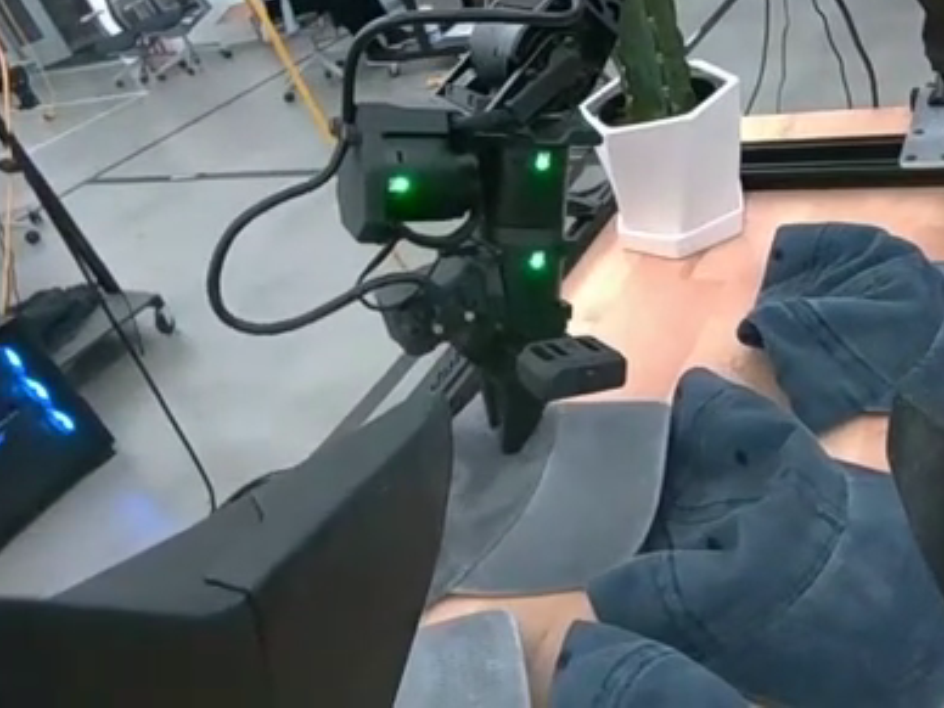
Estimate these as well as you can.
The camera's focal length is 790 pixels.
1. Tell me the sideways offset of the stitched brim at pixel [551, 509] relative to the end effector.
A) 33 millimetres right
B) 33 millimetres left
B) 33 millimetres left
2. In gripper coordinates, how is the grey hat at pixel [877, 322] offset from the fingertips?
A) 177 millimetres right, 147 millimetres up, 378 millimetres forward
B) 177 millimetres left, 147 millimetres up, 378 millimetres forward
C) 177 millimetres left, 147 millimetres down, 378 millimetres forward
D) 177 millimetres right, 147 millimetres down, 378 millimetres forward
D) 177 millimetres right, 147 millimetres down, 378 millimetres forward
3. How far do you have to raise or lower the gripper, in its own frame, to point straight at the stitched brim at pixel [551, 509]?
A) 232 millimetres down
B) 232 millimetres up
A) 232 millimetres down
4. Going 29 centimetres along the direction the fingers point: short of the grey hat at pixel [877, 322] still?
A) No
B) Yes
B) Yes
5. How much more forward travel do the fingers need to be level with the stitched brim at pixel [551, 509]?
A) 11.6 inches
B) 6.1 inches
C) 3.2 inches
A) 11.6 inches
